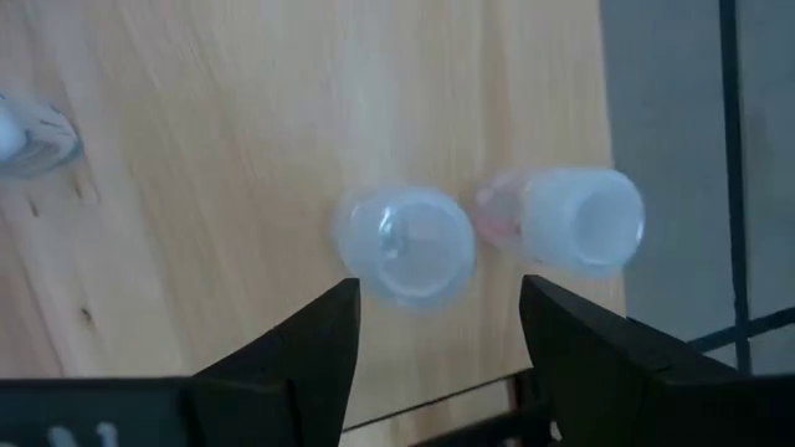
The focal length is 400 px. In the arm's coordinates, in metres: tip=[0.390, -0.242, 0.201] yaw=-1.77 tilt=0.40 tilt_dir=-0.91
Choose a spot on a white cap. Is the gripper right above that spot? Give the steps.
White cap: at (13, 134)
Spot straight below the gripper: (390, 264)
Error right in the image ~ -0.172 m
Error up in the image ~ 0.059 m
Image right, in the arm's axes = (cos(yaw), sin(yaw)) = (cos(-1.77), sin(-1.77)) = (-0.198, -0.980)
Image up, in the arm's axes = (-sin(yaw), cos(yaw)) = (0.980, -0.198)
Move = error right * image right + error up * image up = -0.172 * (-0.198, -0.980) + 0.059 * (0.980, -0.198) = (0.092, 0.157) m
Goal = tip + move = (0.390, -0.242) + (0.092, 0.157) = (0.482, -0.085) m
Length of the move = sqrt(0.092**2 + 0.157**2) = 0.182 m
Lined up (within 0.02 m)? 0.182 >= 0.02, so no
